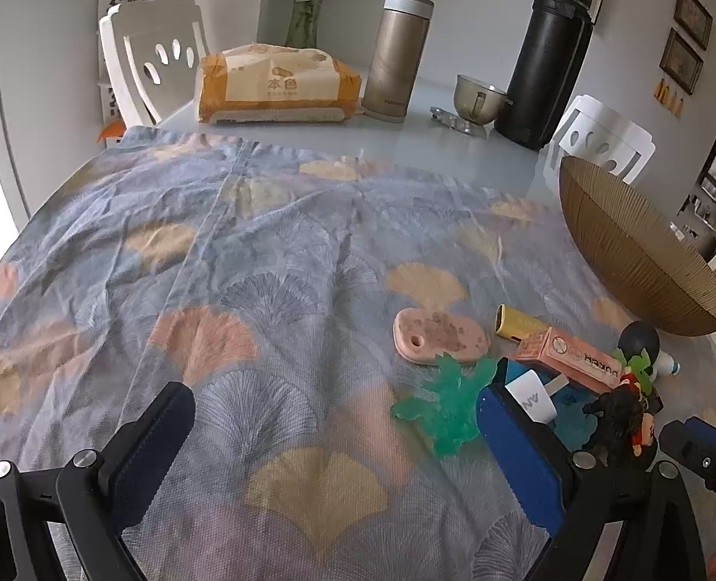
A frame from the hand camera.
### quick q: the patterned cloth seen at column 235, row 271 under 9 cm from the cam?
No.

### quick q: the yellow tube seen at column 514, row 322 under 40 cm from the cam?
Yes.

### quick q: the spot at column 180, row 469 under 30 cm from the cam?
Yes.

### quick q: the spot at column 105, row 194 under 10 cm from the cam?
No.

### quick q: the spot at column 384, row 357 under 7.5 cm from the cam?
No.

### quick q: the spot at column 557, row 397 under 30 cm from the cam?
Yes.

